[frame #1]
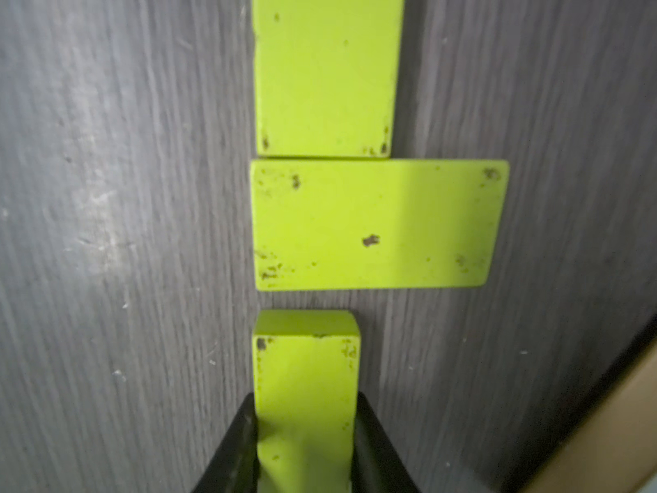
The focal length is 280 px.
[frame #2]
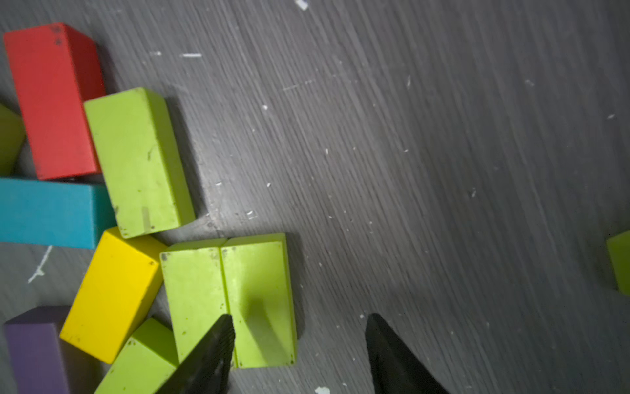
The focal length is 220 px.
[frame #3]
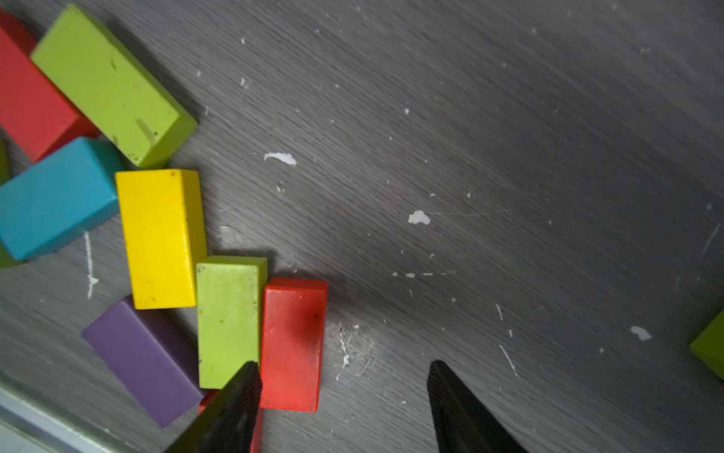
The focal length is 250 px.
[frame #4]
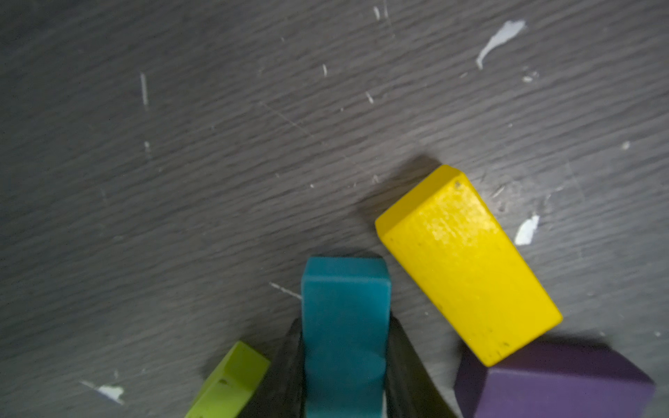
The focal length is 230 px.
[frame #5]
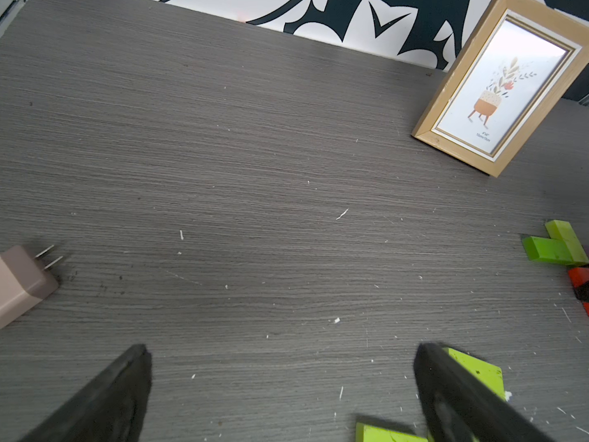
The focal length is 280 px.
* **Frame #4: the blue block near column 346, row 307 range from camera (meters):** 0.075
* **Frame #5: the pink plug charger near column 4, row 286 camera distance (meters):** 0.194
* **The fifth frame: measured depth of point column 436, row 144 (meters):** 0.421
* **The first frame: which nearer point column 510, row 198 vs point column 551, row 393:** point column 510, row 198
